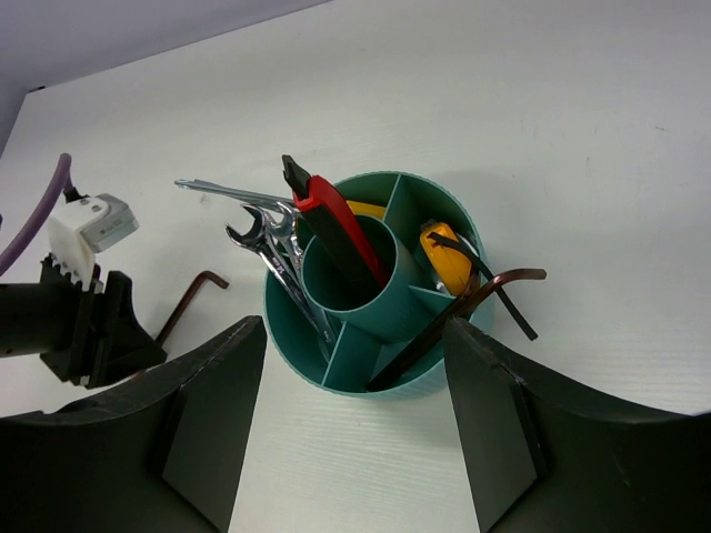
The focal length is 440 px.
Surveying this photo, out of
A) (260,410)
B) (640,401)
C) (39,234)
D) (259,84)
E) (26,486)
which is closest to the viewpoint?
(26,486)

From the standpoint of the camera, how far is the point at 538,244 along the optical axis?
33.1cm

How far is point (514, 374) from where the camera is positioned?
89 mm

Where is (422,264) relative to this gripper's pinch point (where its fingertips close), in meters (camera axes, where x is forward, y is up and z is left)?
(0.146, 0.021, -0.048)

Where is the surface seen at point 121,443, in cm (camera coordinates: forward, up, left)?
(6.2, -2.6, 3.3)

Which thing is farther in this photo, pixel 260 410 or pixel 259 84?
pixel 259 84

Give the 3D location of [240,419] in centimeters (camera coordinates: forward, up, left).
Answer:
(12.1, -4.3, 3.1)

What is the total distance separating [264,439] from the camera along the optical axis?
367 mm

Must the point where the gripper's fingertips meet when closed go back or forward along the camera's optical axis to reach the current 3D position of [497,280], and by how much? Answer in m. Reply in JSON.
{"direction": "forward", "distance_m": 0.074}

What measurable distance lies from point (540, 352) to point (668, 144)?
0.18 m

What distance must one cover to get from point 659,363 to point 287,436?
0.27m

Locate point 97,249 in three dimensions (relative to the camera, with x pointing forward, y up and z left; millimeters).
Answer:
(334, 12, 196)

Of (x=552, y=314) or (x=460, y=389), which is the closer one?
(x=460, y=389)

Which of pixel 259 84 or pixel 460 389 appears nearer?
pixel 460 389

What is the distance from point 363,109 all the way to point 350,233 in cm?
24.9

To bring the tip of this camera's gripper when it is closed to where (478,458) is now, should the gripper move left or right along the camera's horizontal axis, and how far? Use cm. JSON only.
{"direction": "right", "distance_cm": 3.1}

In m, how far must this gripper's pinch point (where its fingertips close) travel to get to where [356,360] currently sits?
0.14

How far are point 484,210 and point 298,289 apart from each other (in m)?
0.17

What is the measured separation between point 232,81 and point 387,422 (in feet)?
1.47

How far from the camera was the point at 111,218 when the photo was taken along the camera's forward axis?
0.33m

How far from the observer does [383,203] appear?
1.052 feet

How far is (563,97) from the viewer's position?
36.4cm

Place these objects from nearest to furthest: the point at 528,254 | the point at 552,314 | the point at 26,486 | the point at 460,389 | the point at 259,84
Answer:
1. the point at 26,486
2. the point at 460,389
3. the point at 552,314
4. the point at 528,254
5. the point at 259,84

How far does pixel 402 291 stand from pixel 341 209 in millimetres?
59

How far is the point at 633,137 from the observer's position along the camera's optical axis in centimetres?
33.0

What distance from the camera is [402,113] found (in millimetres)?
425

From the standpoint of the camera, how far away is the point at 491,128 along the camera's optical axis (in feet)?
1.25
